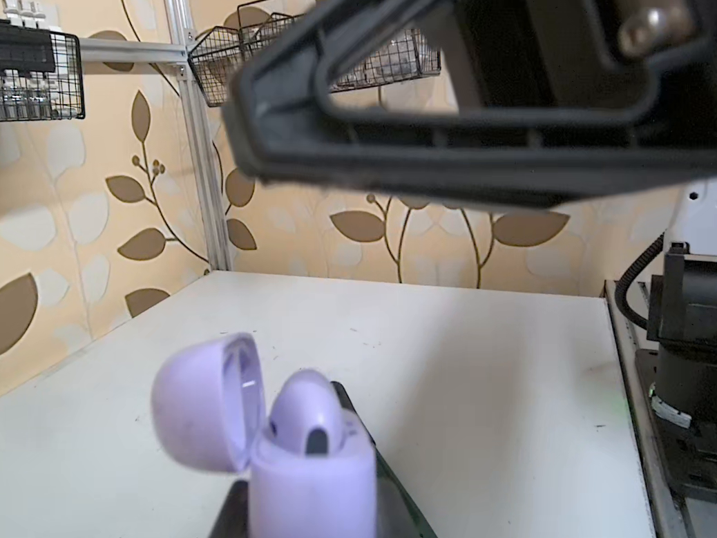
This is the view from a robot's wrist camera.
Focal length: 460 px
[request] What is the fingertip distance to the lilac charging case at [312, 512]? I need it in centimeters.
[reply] 3.3
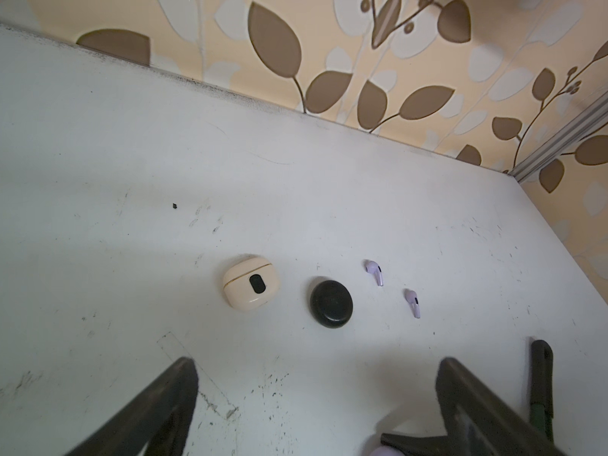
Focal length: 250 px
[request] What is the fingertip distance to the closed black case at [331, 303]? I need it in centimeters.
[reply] 18.3
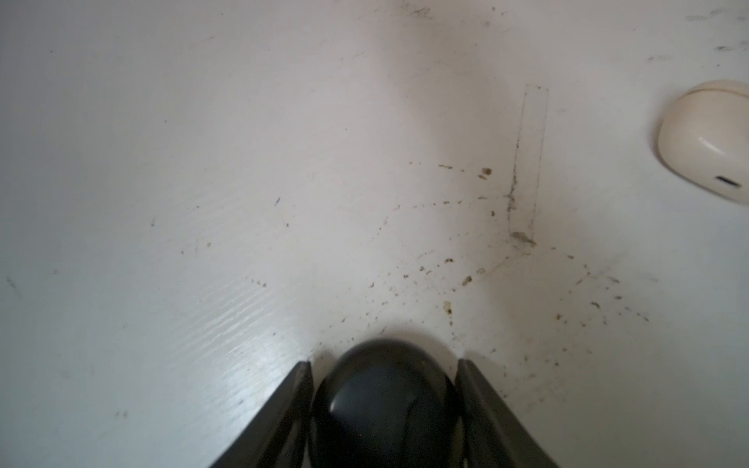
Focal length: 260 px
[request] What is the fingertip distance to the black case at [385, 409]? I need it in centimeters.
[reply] 1.5
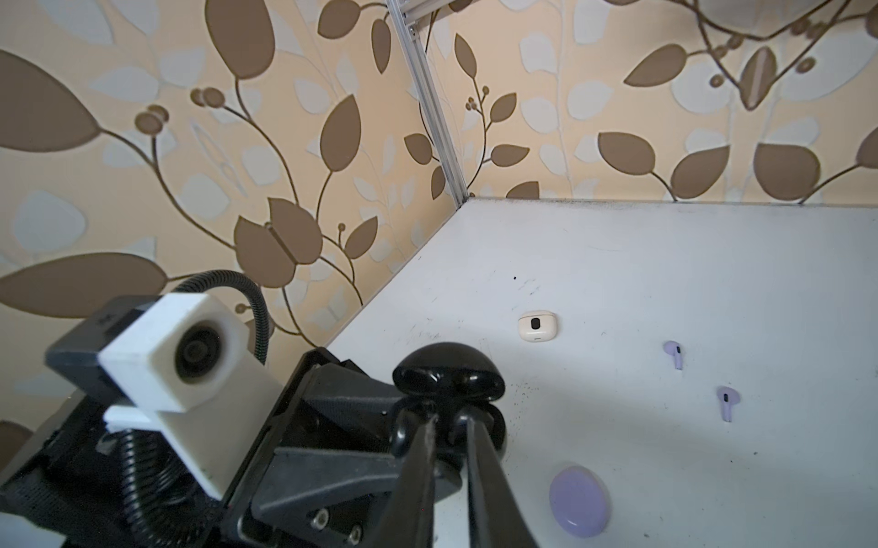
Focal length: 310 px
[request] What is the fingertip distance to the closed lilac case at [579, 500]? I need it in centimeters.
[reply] 26.5
